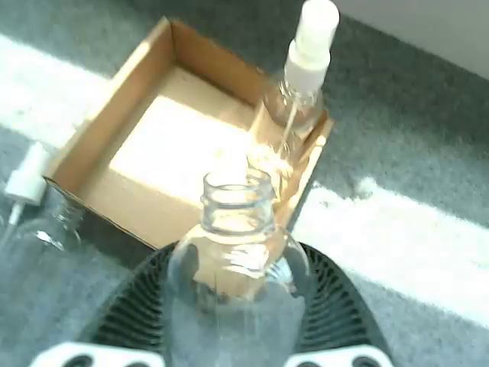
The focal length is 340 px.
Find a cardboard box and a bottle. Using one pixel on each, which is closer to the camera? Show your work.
Cardboard box: pixel (173, 118), depth ~ 29.0 cm
Bottle: pixel (238, 275), depth ~ 9.3 cm
Depths: 9.3 < 29.0
Closer to the camera: bottle
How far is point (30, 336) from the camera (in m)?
0.23
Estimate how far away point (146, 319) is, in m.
0.09
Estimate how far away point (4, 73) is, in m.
0.28
